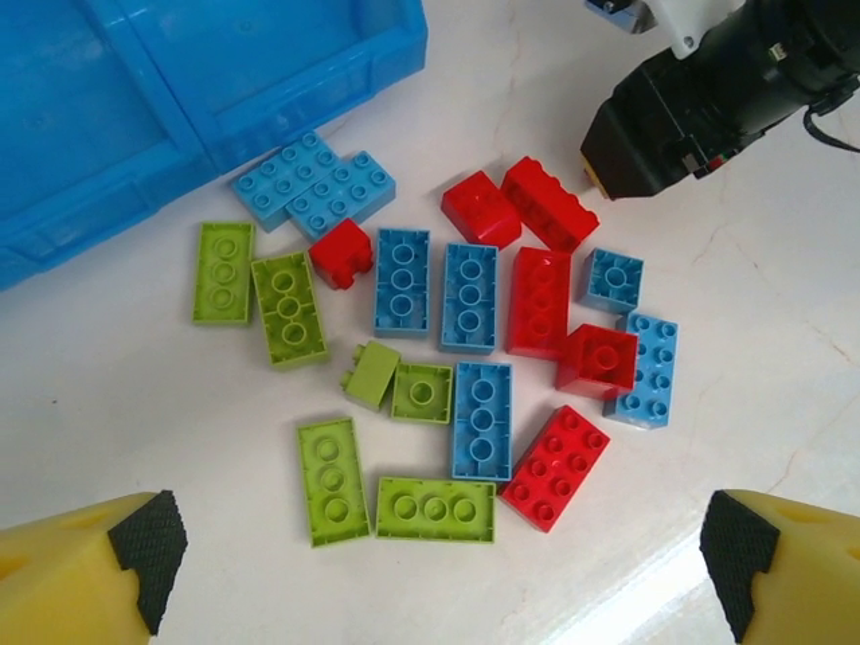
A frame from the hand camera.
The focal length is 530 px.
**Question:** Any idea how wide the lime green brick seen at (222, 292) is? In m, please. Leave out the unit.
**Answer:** 0.030

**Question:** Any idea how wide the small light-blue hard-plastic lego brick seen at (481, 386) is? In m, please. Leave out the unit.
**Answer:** 0.031

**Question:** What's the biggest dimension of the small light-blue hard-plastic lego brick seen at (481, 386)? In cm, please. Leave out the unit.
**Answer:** 6.4

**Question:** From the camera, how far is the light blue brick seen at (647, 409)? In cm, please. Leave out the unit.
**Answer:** 30.3

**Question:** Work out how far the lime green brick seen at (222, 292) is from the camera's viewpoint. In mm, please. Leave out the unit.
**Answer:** 314

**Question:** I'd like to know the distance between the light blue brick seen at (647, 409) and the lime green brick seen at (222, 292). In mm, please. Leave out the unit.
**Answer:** 258

